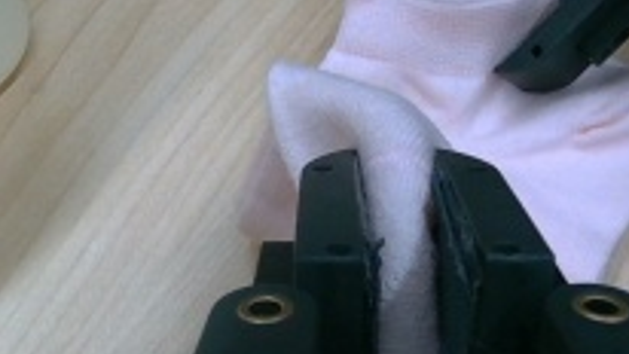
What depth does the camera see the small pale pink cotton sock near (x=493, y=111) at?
That's 17.3 cm.
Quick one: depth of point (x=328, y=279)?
Approximately 7.4 cm.
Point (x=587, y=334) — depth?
Its depth is about 6.4 cm.
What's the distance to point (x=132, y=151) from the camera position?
Its depth is about 17.3 cm.
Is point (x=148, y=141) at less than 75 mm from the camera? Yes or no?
no
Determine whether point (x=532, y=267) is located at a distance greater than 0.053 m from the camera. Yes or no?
yes
